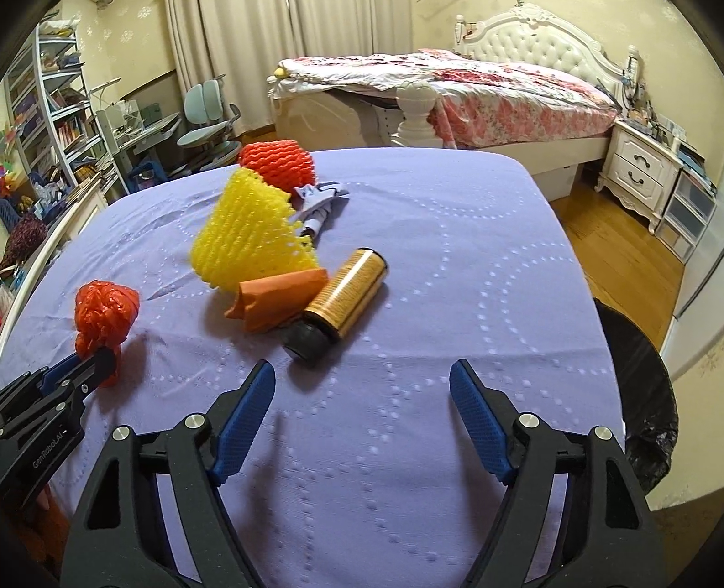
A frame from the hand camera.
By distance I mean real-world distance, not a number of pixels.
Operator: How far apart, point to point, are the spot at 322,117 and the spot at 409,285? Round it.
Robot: 1.21m
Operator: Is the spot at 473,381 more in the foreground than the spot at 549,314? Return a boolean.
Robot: true
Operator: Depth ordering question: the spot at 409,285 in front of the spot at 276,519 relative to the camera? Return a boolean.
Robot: false
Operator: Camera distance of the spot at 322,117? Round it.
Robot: 1.07m
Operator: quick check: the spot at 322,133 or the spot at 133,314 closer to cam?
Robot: the spot at 133,314
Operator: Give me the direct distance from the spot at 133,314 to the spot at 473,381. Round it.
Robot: 0.19m
